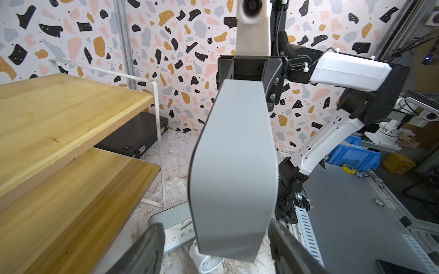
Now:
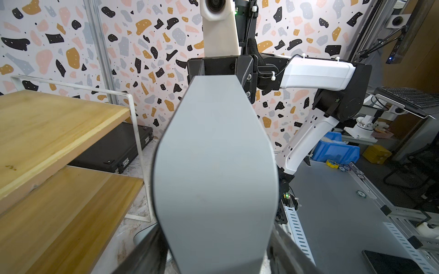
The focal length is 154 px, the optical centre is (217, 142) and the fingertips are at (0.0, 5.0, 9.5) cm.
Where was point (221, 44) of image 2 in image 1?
[253, 45]
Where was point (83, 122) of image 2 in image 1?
[113, 105]
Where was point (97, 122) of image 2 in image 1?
[125, 106]
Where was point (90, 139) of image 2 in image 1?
[119, 121]
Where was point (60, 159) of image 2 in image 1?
[94, 136]
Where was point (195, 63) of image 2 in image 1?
[225, 63]
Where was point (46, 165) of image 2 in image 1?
[84, 140]
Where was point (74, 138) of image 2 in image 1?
[105, 119]
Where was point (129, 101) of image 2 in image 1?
[153, 89]
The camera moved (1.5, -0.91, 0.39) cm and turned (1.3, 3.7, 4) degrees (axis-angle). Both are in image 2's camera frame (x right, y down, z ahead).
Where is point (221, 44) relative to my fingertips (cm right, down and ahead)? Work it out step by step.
In image 1: (253, 45)
Lens distortion: small, but non-square pixels can throw off triangulation
Depth ~ 20.7 cm
Right of the camera ~ 0.6 cm
Down from the camera ~ -12.3 cm
Offset = (right, down, depth) - fingertips = (0.6, -12.3, 20.7) - (0.0, 5.0, 9.5) = (0.6, -17.3, 11.2) cm
If I closed now, would that point be between the fingertips? no
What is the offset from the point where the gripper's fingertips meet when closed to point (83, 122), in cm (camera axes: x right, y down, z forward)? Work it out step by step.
In image 1: (113, 105)
Lens distortion: small
Without the rotation = (113, 105) rotated by (-1.3, -3.7, -4) degrees = (96, 115)
Disparity in x = 96 - 83 = 13 px
Pixels from centre = 96 - 217 = -121 px
Depth = (focal length * move right - pixels from centre * move ahead) / disparity = (154 * 1.5 - (-121) * 0.39) / 13 = (231 - (-47.19)) / 13 = 278.19 / 13 = 21.4 cm
Right of the camera ~ -18.5 cm
Down from the camera ~ -2.6 cm
Offset = (right, down, depth) - fingertips = (-18.5, -2.6, 21.4) - (0.0, 5.0, 9.5) = (-18.5, -7.6, 11.9) cm
If I closed now, would that point be between the fingertips? no
